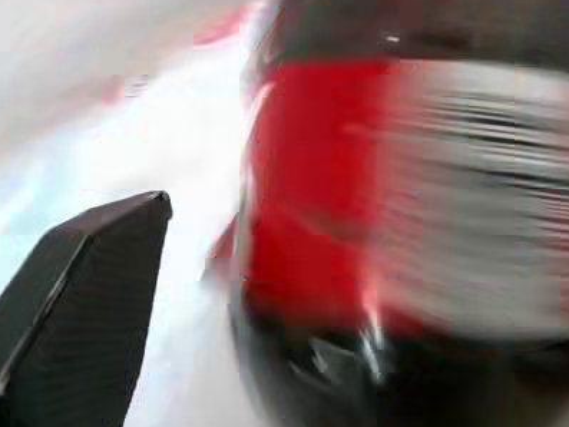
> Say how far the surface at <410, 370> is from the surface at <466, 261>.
0.015 m
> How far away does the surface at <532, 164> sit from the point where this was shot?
0.068 m
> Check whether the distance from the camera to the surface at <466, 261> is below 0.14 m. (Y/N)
Y
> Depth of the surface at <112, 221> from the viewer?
0.082 m
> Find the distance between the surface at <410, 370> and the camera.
0.068 m
